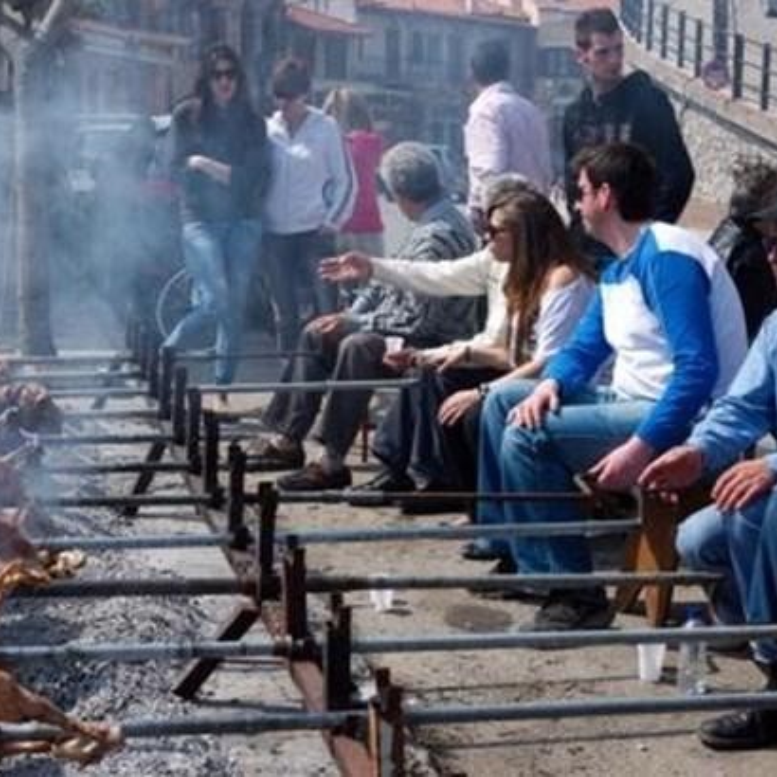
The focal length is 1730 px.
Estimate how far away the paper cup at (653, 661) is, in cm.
554.9
